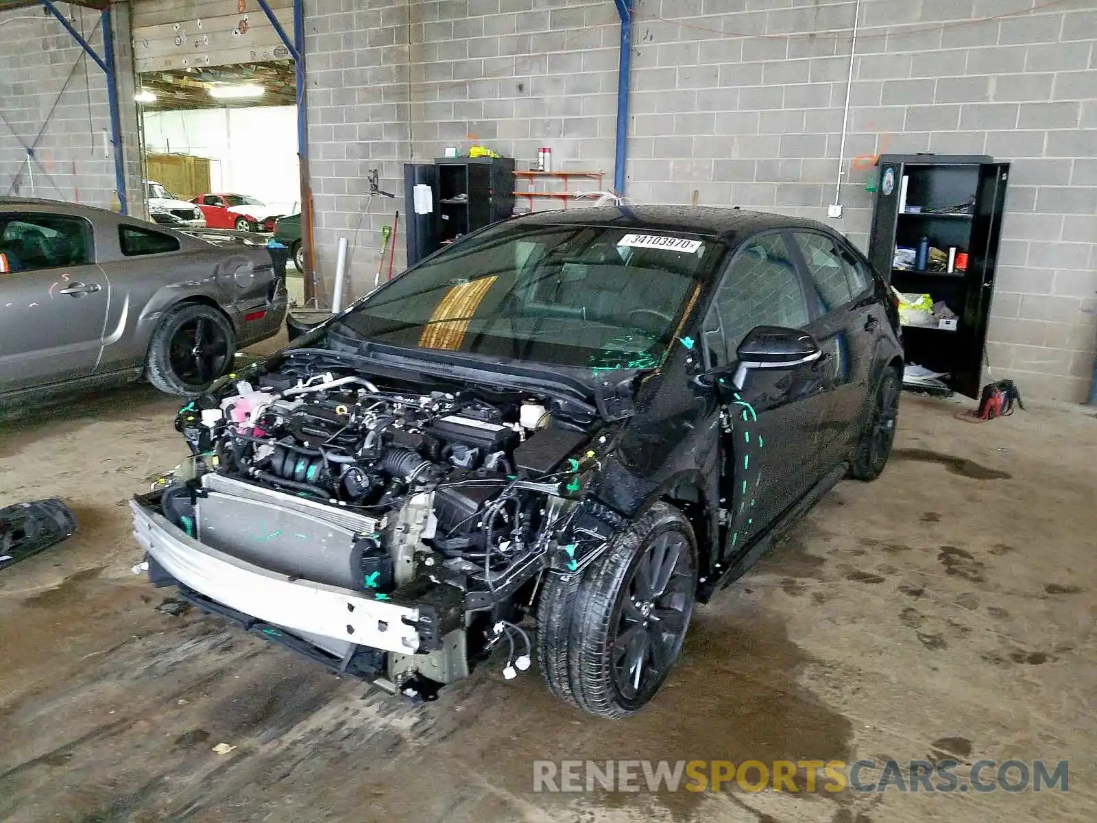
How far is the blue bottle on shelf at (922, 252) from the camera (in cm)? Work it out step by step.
Opposite edges: (923, 237), (921, 271)
Physical size ≈ 26.7 cm
Size in pixels = √((923 − 921)² + (271 − 237)²) = 34 px
Focal length ≈ 850 px
Depth = focal length × physical size ÷ size in pixels = 850 × 26.7 ÷ 34 = 667.5 cm
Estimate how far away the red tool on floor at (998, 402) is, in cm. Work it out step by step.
Opposite edges: (973, 413), (1022, 401)
Physical size ≈ 35.6 cm
Size in pixels = √((1022 − 973)² + (413 − 401)²) = 50 px
Depth = focal length × physical size ÷ size in pixels = 850 × 35.6 ÷ 50 = 605.2 cm
